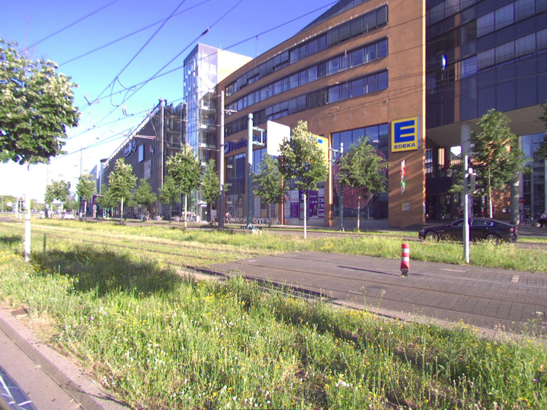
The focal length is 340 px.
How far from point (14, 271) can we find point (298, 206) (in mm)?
36250

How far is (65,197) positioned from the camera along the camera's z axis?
48232mm

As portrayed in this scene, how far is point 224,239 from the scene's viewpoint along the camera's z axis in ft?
60.7

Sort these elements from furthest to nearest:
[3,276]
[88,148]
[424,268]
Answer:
[88,148], [424,268], [3,276]

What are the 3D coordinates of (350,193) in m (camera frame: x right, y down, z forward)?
(8.36, -1.16, 37.11)

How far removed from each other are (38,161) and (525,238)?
19.9m

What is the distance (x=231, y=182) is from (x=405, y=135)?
1157 inches

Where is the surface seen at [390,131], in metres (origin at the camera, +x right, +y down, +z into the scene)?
(11.51, -7.04, 33.61)

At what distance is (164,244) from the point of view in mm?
17772

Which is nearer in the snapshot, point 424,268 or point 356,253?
point 424,268

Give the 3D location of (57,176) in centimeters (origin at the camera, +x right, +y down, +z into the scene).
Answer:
(-3097, -391, 4837)

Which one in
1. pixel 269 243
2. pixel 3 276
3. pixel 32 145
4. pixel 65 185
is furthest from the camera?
pixel 65 185

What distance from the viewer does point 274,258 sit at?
12.5m

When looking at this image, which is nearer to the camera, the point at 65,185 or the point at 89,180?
the point at 89,180

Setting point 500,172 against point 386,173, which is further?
point 386,173

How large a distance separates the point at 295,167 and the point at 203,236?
8.15 meters

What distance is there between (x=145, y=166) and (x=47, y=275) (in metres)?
76.7

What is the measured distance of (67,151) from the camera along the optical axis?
9.66 metres

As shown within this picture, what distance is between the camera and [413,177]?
32335 mm

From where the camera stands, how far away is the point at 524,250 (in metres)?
12.0

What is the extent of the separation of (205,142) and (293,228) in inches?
1268

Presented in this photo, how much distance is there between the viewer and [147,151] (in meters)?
77.9

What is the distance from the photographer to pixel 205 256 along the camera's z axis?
520 inches
